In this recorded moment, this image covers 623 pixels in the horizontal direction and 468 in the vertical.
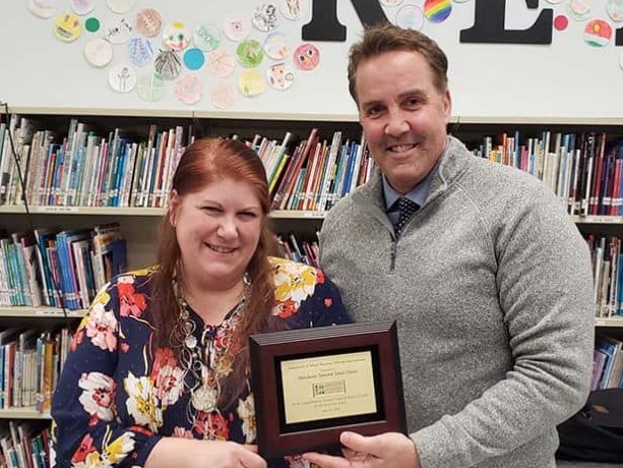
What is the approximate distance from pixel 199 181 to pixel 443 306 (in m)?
0.63

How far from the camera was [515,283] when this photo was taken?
111 centimetres

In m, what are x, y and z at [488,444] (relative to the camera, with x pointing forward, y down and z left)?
(1.04, 0.42, -0.36)

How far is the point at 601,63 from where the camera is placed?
105 inches

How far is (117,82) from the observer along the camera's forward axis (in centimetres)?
270

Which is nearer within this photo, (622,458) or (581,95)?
(622,458)

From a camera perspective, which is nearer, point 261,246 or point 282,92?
point 261,246

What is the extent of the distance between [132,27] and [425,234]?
2.13 meters

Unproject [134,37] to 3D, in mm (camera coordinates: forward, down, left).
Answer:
(2681, -988, 887)

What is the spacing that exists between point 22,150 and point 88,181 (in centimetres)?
32

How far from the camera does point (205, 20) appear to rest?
267cm

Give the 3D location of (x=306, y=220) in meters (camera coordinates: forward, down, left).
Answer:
(2.63, -0.07, 0.02)

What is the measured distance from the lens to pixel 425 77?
3.99 ft

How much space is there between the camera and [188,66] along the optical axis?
105 inches

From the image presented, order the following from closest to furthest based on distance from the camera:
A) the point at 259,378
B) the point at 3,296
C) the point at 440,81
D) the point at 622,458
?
the point at 259,378
the point at 440,81
the point at 622,458
the point at 3,296

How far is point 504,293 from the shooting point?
114 cm

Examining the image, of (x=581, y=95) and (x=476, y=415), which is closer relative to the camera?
(x=476, y=415)

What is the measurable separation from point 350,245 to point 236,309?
0.34 metres

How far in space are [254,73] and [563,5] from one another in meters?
1.60

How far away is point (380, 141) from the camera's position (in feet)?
4.21

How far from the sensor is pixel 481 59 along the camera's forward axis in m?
2.67

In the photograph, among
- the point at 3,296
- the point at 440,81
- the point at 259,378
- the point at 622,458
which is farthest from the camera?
the point at 3,296

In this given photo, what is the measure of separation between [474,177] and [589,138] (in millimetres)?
1436
